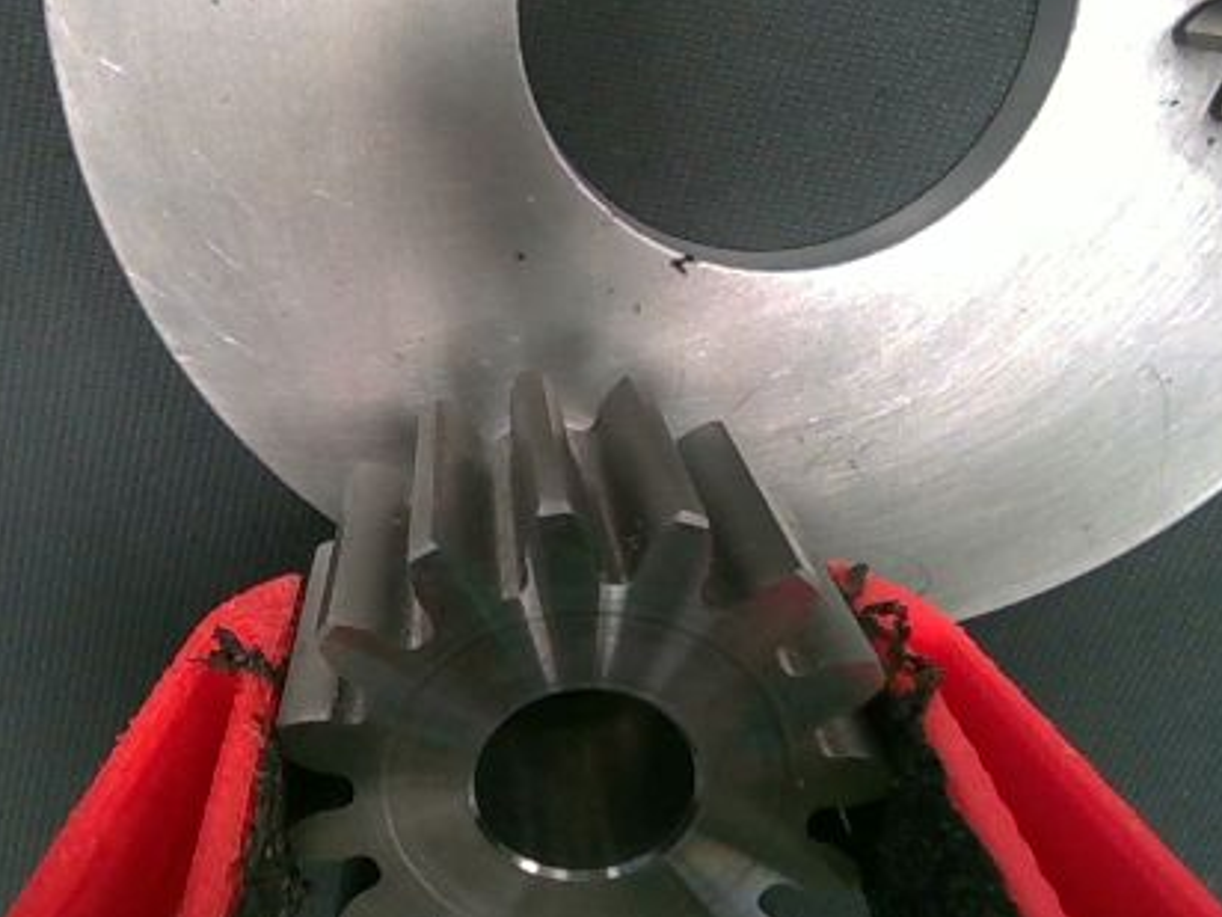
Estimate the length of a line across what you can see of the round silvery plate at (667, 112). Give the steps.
Physical size ≈ 10.6 cm
Opposite edges: (66, 112), (1205, 112)
Size in pixels = 1205 − 66 = 1139 px
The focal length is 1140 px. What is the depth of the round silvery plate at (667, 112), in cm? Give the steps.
Depth = focal length × physical size / size in pixels = 1140 × 10.6 / 1139 = 10.6 cm
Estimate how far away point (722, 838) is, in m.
0.079
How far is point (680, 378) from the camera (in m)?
0.114
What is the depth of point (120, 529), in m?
0.127
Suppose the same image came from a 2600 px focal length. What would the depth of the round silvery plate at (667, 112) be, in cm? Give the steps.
Depth = focal length × physical size / size in pixels = 2600 × 10.6 / 1139 = 24.2 cm
